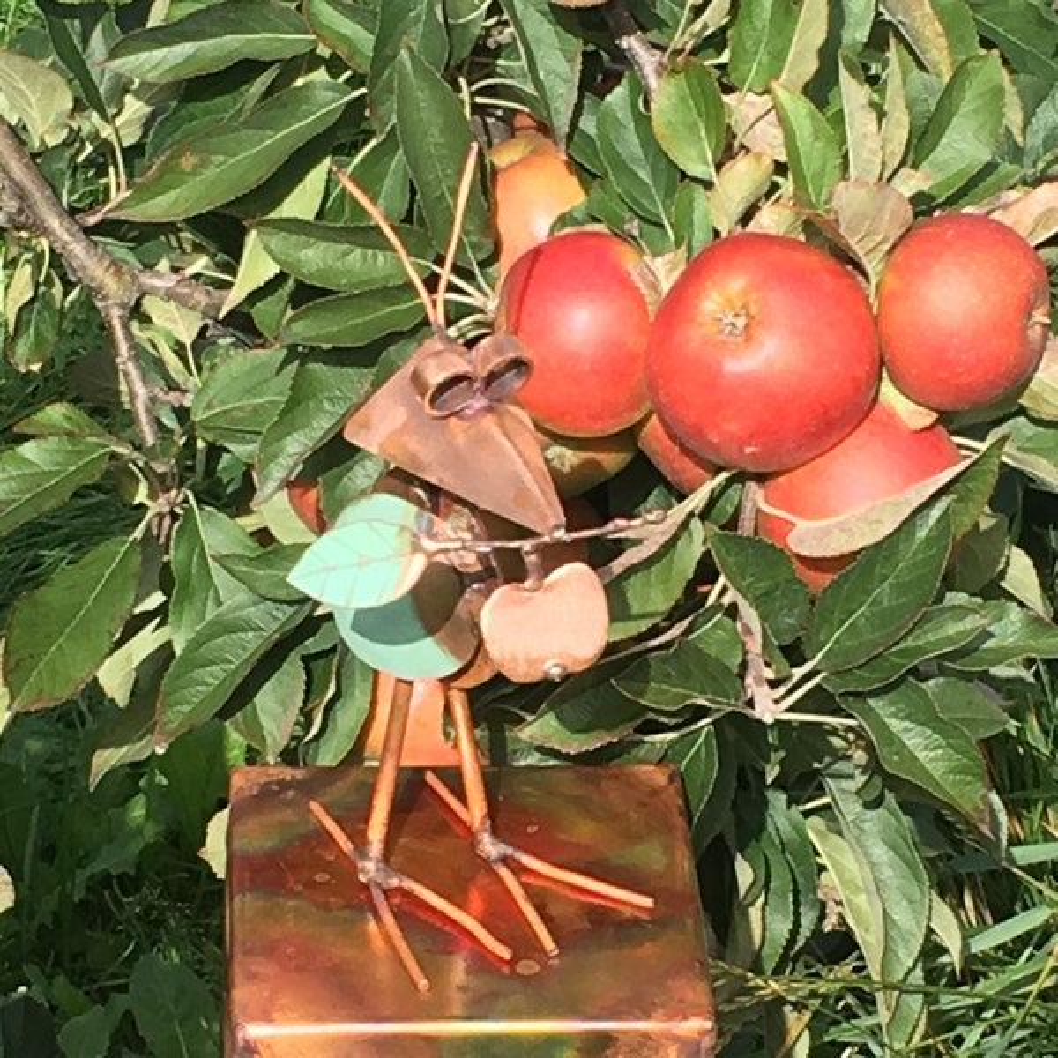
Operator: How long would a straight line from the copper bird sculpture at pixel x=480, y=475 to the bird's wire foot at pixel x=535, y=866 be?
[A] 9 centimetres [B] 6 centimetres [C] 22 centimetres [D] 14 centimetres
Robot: [D] 14 centimetres
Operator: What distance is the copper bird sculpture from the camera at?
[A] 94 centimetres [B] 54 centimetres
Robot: [A] 94 centimetres
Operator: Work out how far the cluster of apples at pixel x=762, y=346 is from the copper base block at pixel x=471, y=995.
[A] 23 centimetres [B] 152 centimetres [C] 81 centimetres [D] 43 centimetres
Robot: [A] 23 centimetres
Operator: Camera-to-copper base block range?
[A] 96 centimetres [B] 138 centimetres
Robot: [A] 96 centimetres
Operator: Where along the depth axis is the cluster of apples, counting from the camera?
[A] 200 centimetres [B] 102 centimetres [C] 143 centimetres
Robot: [B] 102 centimetres
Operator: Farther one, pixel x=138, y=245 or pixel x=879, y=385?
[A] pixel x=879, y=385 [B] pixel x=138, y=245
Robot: [B] pixel x=138, y=245
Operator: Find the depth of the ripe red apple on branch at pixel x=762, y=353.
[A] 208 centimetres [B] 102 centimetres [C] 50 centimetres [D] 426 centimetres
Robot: [B] 102 centimetres
